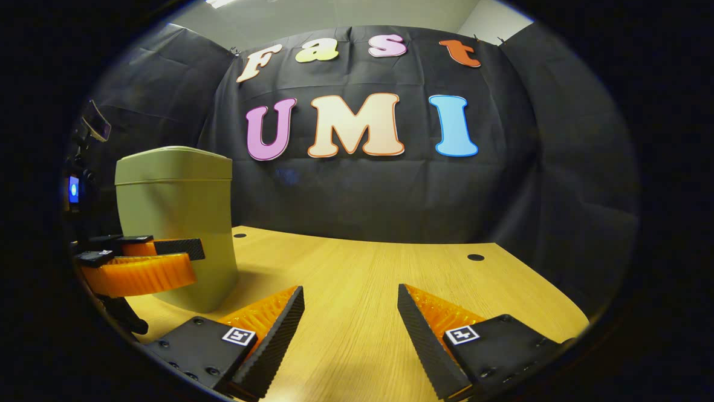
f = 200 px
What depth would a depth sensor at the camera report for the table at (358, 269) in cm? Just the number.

48.2

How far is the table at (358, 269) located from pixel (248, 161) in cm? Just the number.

74.1

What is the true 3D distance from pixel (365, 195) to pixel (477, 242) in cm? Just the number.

50.9

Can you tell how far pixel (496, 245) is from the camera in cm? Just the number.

59.7

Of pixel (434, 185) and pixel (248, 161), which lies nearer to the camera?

pixel (434, 185)

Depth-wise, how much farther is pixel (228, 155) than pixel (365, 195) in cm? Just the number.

10.8

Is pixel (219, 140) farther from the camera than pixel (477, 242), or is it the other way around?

pixel (219, 140)

